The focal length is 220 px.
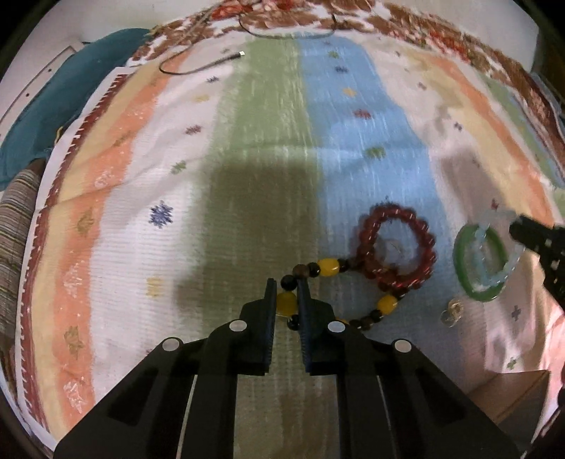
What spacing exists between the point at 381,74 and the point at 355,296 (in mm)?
320

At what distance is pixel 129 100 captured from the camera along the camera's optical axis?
0.266m

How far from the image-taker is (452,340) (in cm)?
11.8

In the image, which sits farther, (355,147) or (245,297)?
(355,147)

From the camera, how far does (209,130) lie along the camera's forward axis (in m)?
0.206

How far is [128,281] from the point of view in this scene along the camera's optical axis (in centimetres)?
14.3

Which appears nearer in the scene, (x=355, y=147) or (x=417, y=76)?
(x=355, y=147)

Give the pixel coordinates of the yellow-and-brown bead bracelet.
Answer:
[339, 293]

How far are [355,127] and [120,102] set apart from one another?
427 millimetres

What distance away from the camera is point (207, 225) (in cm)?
15.7

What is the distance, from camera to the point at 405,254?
0.148 metres

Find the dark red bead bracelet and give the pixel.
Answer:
(396,254)

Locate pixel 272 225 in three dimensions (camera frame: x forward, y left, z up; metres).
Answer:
(0.159, 0.010, 0.005)

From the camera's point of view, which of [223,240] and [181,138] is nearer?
[223,240]

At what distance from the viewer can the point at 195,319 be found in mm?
133

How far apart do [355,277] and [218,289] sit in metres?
0.095

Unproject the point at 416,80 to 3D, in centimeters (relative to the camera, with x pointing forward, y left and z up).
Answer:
(24.3, -21.5, 25.2)

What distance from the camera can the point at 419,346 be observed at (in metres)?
0.121

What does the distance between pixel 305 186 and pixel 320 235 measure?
43 millimetres
